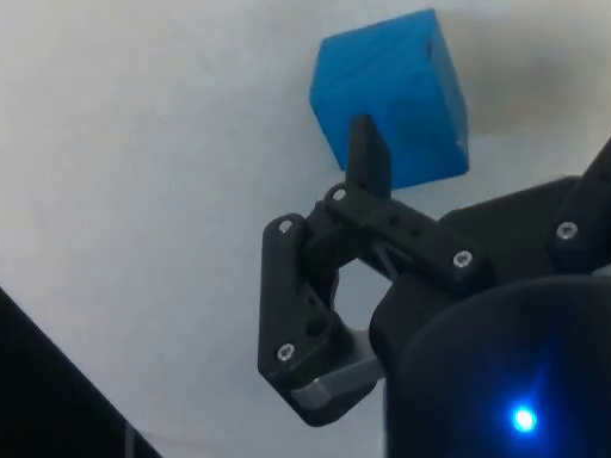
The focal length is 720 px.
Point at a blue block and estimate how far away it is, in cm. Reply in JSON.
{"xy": [389, 70], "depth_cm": 25.4}
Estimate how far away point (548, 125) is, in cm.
32.1
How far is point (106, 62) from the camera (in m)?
0.318
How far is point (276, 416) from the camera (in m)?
0.477
